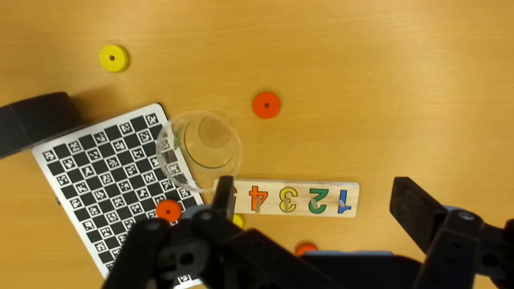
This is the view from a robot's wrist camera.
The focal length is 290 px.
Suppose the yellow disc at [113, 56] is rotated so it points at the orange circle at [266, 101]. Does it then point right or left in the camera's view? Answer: right
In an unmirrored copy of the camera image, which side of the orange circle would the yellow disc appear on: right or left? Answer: left
